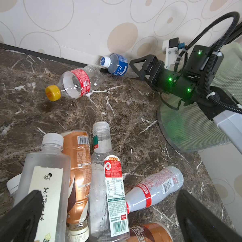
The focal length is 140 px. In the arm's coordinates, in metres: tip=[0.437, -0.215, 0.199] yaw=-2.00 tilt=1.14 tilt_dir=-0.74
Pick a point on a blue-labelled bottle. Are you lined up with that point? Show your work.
Blue-labelled bottle: pixel (116, 65)
Where the gripper would land, going straight down: (65, 206)
Offset right in the picture: about 0.122 m
Offset up in the picture: about 0.384 m
Picture right, in the arm's axes = (cos(yaw), sin(yaw)) = (cos(-2.00), sin(-2.00)) = (-0.416, -0.909)
Picture up, in the arm's axes = (-sin(yaw), cos(yaw)) = (0.909, -0.416)
Move = offset right * picture right + offset up * picture up = 0.122 * (-0.416, -0.909) + 0.384 * (0.909, -0.416) = (0.298, -0.271) m
New position = tip + move = (0.437, -0.215) + (0.298, -0.271) = (0.735, -0.486) m
Length of the move = sqrt(0.298^2 + (-0.271)^2) = 0.403 m
Lined up (within 0.02 m)? 0.403 >= 0.02, so no
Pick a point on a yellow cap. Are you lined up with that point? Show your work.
Yellow cap: pixel (53, 93)
Where the gripper would land, going straight down: (65, 206)
Offset right in the picture: about -0.039 m
Offset up in the picture: about 0.186 m
Picture right, in the arm's axes = (cos(yaw), sin(yaw)) = (cos(-2.00), sin(-2.00)) = (-0.416, -0.909)
Picture up, in the arm's axes = (-sin(yaw), cos(yaw)) = (0.909, -0.416)
Move = offset right * picture right + offset up * picture up = -0.039 * (-0.416, -0.909) + 0.186 * (0.909, -0.416) = (0.185, -0.042) m
New position = tip + move = (0.437, -0.215) + (0.185, -0.042) = (0.622, -0.257) m
Length of the move = sqrt(0.185^2 + (-0.042)^2) = 0.190 m
Lined up (within 0.02 m)? 0.190 >= 0.02, so no
